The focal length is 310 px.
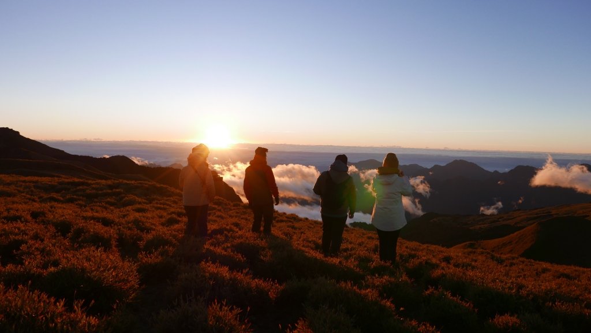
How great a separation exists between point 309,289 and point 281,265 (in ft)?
4.73

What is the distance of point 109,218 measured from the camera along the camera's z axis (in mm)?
10625

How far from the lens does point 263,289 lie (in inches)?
194

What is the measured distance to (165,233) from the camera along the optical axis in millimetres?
8781

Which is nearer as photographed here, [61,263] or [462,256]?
[61,263]

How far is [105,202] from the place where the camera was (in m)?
15.9

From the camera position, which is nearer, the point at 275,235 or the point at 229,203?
the point at 275,235

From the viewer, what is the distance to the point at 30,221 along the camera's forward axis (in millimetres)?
9211

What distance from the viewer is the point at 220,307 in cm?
415

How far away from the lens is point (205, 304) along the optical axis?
3.86 m

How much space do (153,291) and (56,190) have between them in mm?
18088

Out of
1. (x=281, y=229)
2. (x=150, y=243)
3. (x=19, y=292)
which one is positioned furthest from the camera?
(x=281, y=229)

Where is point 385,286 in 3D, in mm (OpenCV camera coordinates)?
(1626, 2170, 5637)

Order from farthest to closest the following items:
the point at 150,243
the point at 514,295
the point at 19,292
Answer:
the point at 150,243 → the point at 514,295 → the point at 19,292

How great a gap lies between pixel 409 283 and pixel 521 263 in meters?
14.7

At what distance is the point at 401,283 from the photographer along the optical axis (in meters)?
5.73

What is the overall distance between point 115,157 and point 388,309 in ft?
292

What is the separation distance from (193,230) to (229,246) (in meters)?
2.08

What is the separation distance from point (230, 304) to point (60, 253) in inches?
140

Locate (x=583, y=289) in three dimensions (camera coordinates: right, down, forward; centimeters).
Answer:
(701, 300, 757)

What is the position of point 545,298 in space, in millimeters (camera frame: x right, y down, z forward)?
(4593, 2416, 5723)

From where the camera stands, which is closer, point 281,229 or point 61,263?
point 61,263

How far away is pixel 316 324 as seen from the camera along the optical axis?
3678 mm
